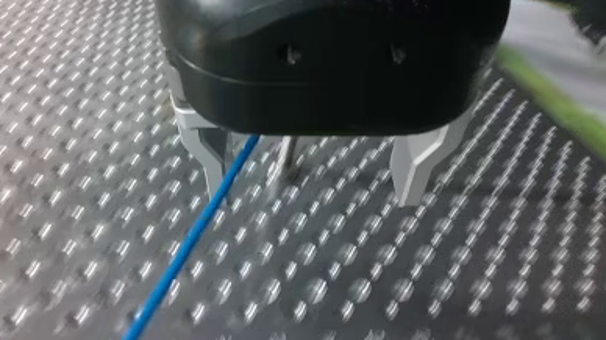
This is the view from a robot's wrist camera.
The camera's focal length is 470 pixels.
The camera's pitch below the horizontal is 35 degrees.
